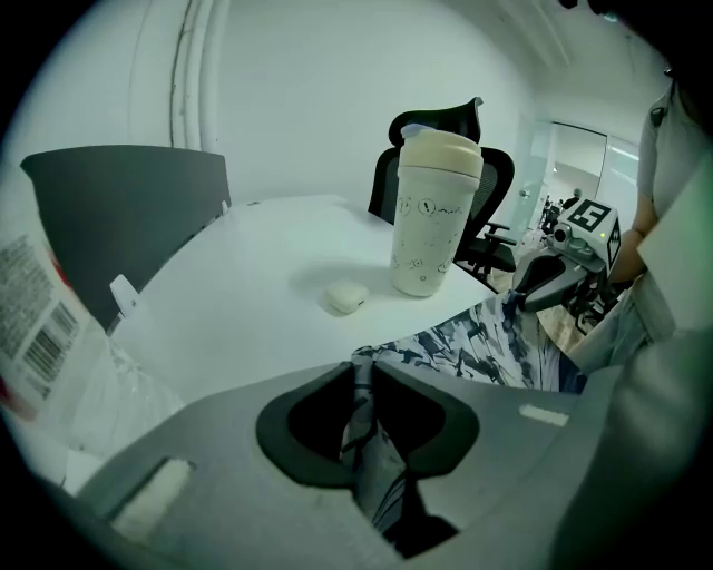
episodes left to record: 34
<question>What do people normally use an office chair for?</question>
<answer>Sitting at a desk</answer>
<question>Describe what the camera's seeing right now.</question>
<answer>A gripper's-eye view of a white table with a doodled drink cup and a small white rounded case on it, chairs around it, and a person at the right by another device with a black-and-white marker.</answer>
<question>Nearer to camera: pixel (257, 269), or pixel (416, 189)? Answer in a sentence.</question>
<answer>Of pixel (257, 269) and pixel (416, 189), the lower depth value goes to pixel (416, 189).</answer>
<question>Estimate the camera's range to pixel (350, 335). (in cm) A rough figure will do. Answer in a sentence.</question>
<answer>Looking through the camera, pixel (350, 335) is about 16 cm away.</answer>
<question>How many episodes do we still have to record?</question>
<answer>34 episodes</answer>
<question>Depth estimate for pixel (477, 246), please. (in cm) A rough figure will do. Answer in a sentence.</question>
<answer>In camera coordinates, pixel (477, 246) has a depth of 126 cm.</answer>
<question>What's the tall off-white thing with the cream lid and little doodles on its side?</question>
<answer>It's a tumbler-style drink cup.</answer>
<question>Do you think the small white rounded case @ (347, 296) or pixel (390, 163) is closer to the camera? Answer in a sentence.</question>
<answer>When the small white rounded case @ (347, 296) and pixel (390, 163) are compared by distance to the camera, the closer is the small white rounded case @ (347, 296).</answer>
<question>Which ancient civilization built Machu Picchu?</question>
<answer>The Inca</answer>
